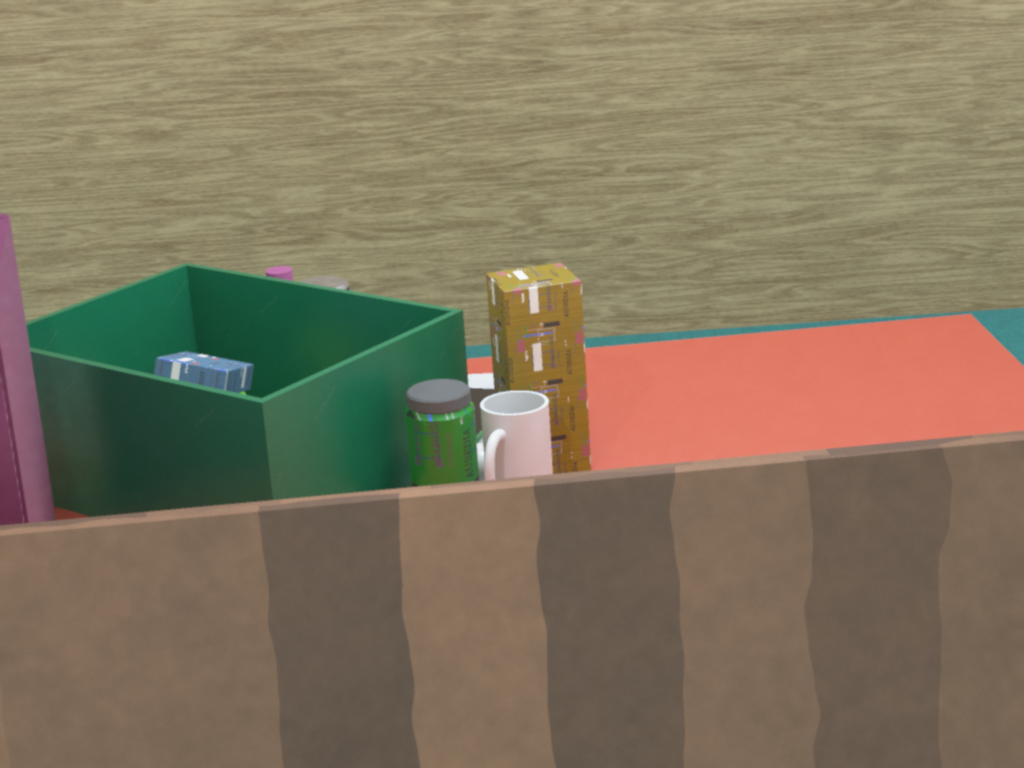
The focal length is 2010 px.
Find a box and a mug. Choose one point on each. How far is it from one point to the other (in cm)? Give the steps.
Box: at (206, 371), depth ≈ 206.0 cm
Mug: at (516, 435), depth ≈ 195.0 cm
Gap in the image plane ≈ 32.4 cm
Depth gap = 206.0 - 195.0 = 11.0 cm
Distance = √(gap in the image plane² + depth gap²) = √(32.4² + 11.0²) = 34.2 cm
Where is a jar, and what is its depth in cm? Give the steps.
Pixel: (441, 433)
Edge pixels: (407, 434), (475, 428)
Apparent size = √((475 - 407)² + (434 - 428)²) = 68 px
Physical size ≈ 6.6 cm
Distance from the camera = focal length · physical size / apparent size = 2010 · 6.6 / 68 = 195.1 cm
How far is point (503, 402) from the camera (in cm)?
200.4
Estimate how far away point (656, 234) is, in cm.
464.4
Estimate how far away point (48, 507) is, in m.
1.936
